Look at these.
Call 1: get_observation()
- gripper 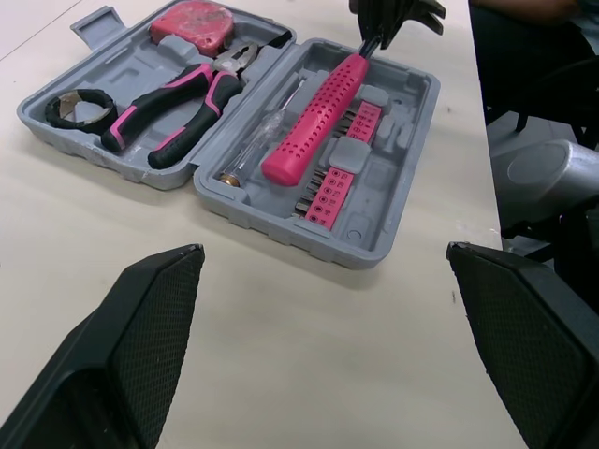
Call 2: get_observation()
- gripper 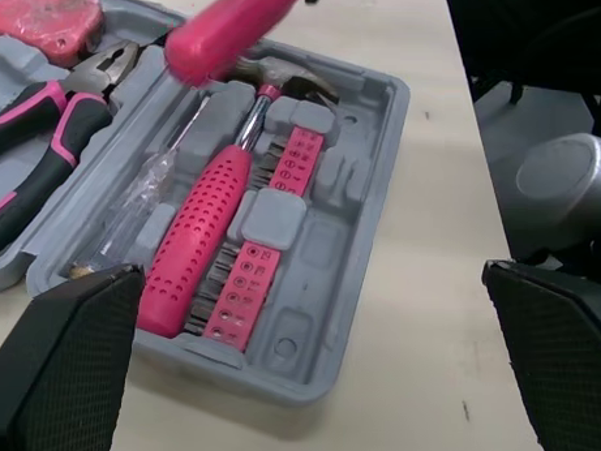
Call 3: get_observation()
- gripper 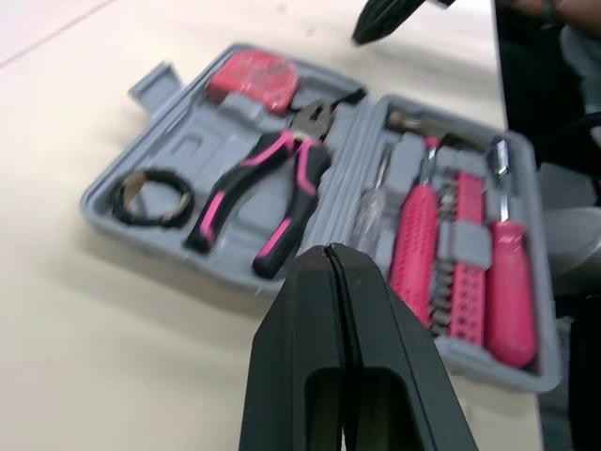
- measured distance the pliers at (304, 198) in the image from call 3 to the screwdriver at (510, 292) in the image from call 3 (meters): 0.118
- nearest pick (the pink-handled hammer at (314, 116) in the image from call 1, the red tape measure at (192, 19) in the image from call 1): pink-handled hammer
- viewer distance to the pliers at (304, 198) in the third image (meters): 0.204
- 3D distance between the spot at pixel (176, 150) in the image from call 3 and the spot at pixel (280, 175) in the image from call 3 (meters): 0.064
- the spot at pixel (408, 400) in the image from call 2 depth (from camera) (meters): 0.196
